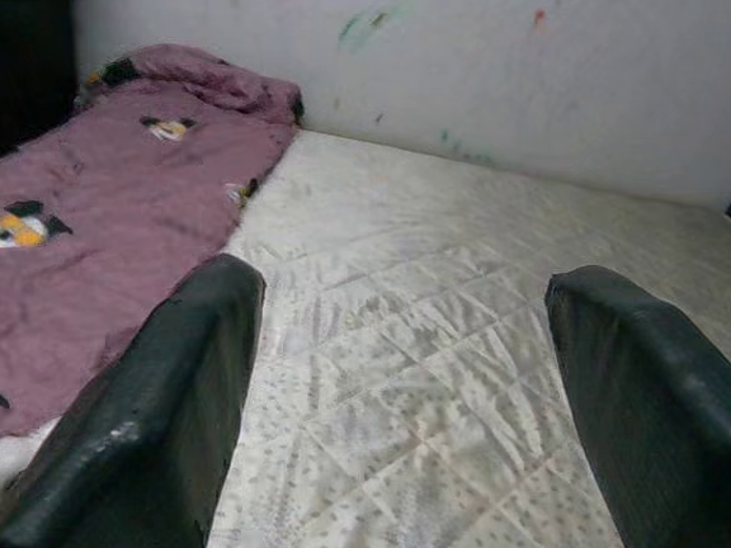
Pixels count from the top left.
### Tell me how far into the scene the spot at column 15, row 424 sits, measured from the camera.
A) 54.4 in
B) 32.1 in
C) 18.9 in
C

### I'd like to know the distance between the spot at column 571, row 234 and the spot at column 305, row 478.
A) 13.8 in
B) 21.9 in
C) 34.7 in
C

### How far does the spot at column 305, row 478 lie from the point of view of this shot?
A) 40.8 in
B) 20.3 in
B

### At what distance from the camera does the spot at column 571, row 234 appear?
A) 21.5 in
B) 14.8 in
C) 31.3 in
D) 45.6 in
D

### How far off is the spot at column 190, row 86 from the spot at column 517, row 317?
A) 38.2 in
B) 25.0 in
A

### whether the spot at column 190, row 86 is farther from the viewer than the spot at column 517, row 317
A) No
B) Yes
B

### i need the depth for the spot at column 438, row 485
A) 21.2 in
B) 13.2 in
A

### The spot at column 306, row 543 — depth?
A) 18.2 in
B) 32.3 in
A

